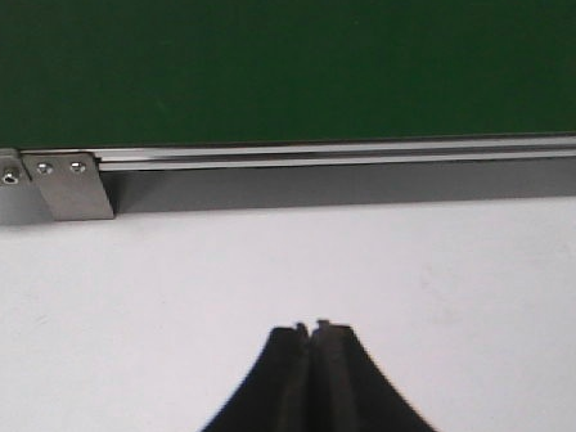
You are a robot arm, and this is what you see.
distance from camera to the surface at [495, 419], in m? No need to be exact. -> about 0.33 m
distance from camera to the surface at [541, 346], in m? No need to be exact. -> about 0.35 m
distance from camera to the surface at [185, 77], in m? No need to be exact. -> about 0.34 m
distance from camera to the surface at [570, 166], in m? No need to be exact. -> about 0.41 m
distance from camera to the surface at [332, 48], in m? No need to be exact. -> about 0.36 m
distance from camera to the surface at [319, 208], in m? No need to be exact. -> about 0.39 m
